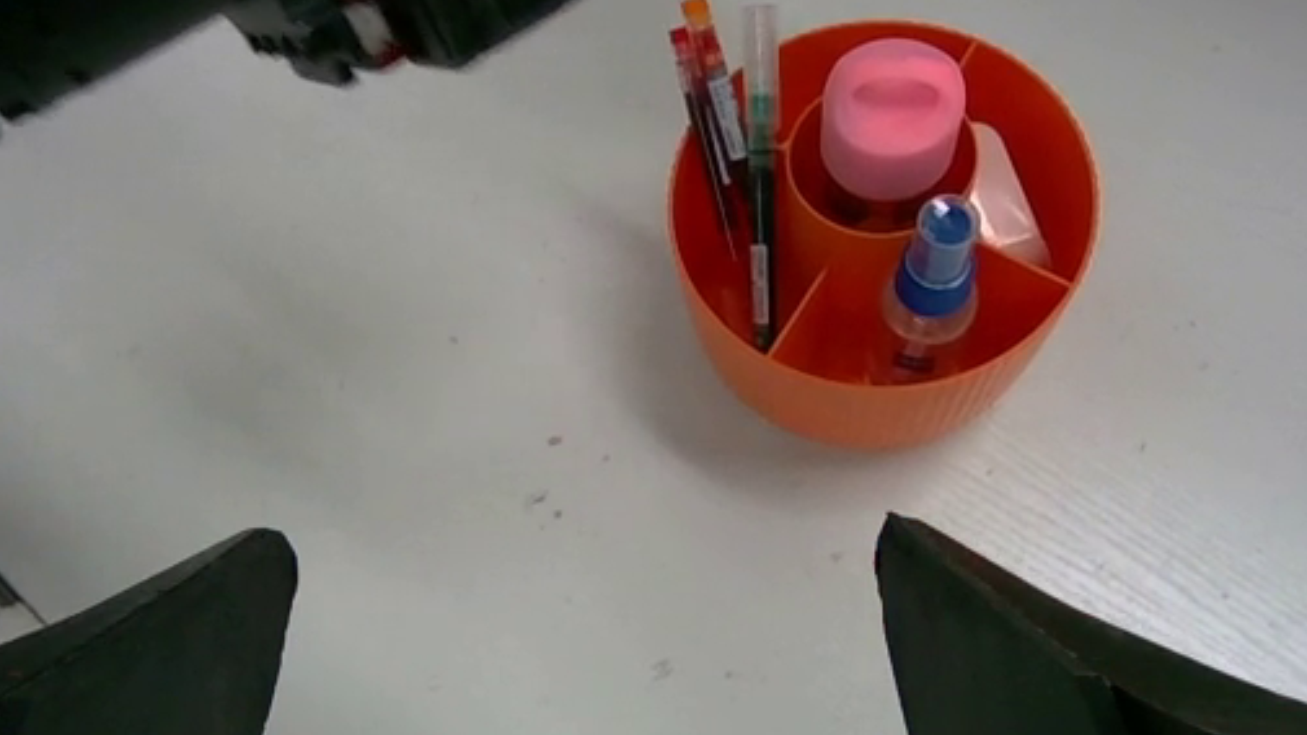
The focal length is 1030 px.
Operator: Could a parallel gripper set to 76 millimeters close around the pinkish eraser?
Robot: yes
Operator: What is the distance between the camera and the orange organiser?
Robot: around 345 millimeters
